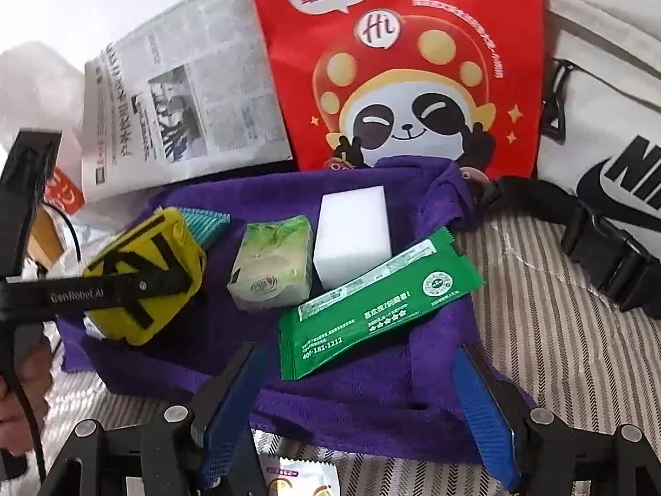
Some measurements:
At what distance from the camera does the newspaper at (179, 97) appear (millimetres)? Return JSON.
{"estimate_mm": 282}
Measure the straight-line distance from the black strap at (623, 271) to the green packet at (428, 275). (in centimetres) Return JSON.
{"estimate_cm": 13.6}
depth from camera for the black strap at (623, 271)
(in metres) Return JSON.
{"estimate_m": 0.167}
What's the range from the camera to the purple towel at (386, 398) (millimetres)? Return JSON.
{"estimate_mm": 166}
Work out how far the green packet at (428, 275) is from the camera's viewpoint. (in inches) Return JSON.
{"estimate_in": 7.3}
